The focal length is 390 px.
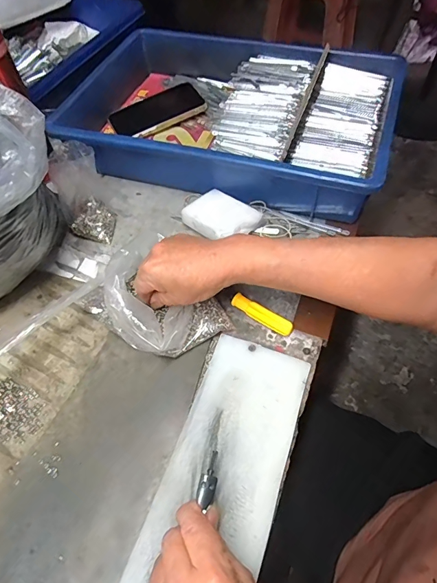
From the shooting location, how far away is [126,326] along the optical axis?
370mm

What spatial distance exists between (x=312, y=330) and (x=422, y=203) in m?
1.16

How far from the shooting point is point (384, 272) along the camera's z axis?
0.31 m

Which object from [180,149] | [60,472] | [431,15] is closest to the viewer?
[60,472]

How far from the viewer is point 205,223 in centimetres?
45.8

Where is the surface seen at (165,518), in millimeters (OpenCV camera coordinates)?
(-42, 178, 305)

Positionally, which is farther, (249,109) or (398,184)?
(398,184)

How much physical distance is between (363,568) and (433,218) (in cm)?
122.5

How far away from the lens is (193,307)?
40.3 cm

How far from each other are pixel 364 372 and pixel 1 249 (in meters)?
0.94

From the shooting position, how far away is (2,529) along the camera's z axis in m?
0.32

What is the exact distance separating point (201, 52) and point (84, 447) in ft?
1.99

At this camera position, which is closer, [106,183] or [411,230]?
[106,183]

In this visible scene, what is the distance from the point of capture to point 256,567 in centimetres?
28.4

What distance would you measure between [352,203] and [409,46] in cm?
177.3

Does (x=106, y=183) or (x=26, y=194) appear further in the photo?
(x=106, y=183)

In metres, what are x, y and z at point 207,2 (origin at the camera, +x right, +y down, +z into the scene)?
(-0.051, -1.382, 1.864)

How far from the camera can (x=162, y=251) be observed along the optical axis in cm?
36.9

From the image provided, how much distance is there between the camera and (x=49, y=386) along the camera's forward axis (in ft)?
1.26

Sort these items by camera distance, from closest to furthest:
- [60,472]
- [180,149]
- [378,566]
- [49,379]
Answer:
[378,566], [60,472], [49,379], [180,149]

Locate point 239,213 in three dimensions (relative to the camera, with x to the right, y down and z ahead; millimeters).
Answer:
(25, -93, 465)

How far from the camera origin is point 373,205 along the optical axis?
134.6 centimetres

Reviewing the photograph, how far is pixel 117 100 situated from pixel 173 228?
321 millimetres
